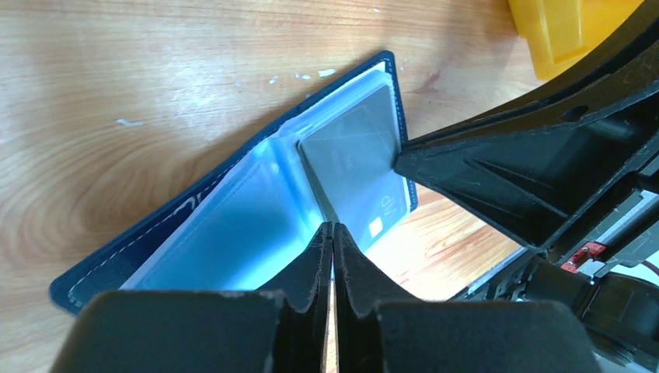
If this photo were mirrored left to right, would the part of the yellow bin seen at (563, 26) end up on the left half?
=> yes
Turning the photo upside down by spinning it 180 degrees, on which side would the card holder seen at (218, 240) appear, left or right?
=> right
